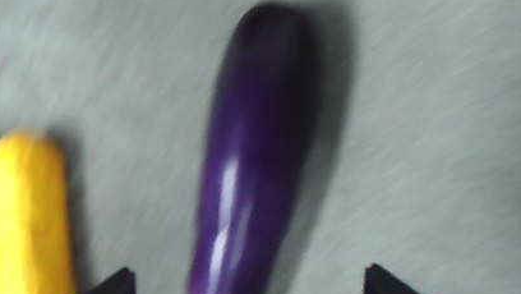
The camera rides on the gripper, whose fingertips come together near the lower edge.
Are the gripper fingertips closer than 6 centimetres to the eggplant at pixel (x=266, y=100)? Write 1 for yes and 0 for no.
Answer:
0
